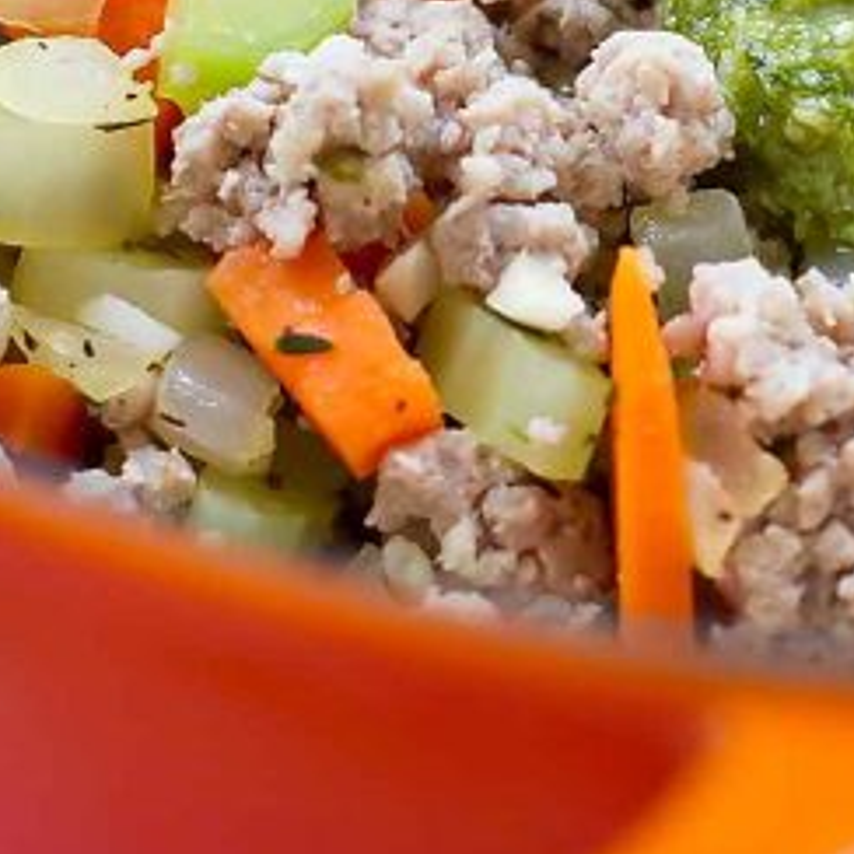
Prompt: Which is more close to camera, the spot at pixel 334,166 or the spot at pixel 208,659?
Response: the spot at pixel 208,659

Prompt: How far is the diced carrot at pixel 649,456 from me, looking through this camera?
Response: 13.6 in

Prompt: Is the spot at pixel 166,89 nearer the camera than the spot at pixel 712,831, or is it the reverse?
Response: the spot at pixel 712,831

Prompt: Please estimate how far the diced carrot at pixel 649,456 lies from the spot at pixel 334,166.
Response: 1.0 in

